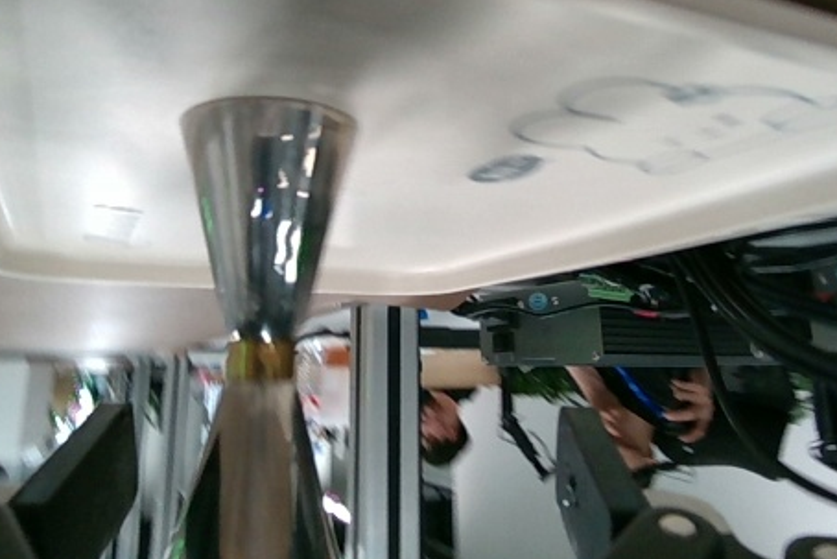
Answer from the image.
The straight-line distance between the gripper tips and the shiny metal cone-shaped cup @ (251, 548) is 0.04 m.
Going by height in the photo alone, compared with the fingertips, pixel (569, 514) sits lower.
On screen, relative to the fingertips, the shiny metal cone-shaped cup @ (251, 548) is lower.
